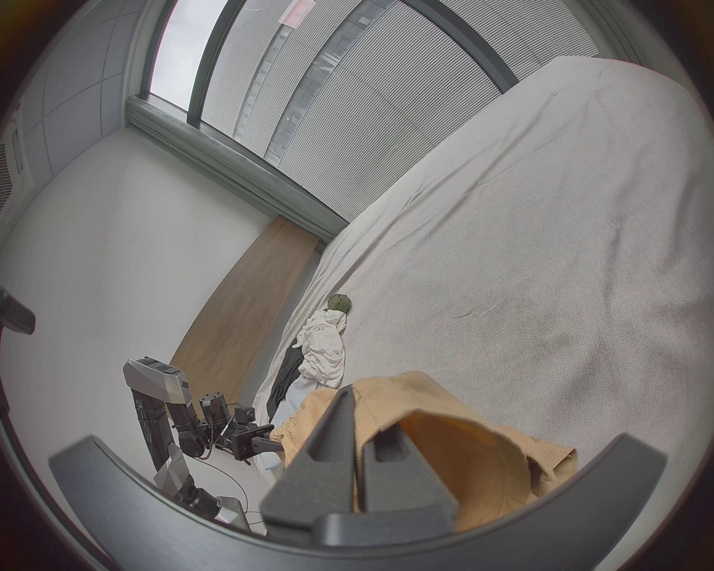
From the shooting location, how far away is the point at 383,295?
474mm

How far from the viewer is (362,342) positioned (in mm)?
440

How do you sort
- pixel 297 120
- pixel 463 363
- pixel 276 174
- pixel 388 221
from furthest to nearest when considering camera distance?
pixel 276 174 > pixel 297 120 > pixel 388 221 > pixel 463 363

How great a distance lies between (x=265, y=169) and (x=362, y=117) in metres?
0.791

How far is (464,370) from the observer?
8.47 inches

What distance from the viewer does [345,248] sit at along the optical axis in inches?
41.01

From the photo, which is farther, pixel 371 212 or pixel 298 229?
pixel 298 229

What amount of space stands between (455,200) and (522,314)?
0.347 meters

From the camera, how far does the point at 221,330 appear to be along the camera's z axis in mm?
896

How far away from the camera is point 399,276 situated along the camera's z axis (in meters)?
0.459

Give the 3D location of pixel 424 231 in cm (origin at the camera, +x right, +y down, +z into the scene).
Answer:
(17.5, -13.9, 46.8)

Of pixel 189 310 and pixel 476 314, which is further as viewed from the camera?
pixel 189 310

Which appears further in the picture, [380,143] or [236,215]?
[236,215]

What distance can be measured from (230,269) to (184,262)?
0.993 ft

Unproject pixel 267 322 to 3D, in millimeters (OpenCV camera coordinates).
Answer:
(-520, 210, 1061)

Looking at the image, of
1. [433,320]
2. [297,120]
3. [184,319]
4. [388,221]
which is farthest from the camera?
[297,120]

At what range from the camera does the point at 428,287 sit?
1.168 ft

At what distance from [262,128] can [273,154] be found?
21.2 cm

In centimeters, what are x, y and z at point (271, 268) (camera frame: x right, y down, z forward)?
(-56.3, -11.5, 121.9)

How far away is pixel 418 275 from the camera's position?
15.84 inches

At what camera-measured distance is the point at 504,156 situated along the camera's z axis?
341 mm

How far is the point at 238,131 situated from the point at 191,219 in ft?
2.461

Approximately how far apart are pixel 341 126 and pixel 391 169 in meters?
0.419
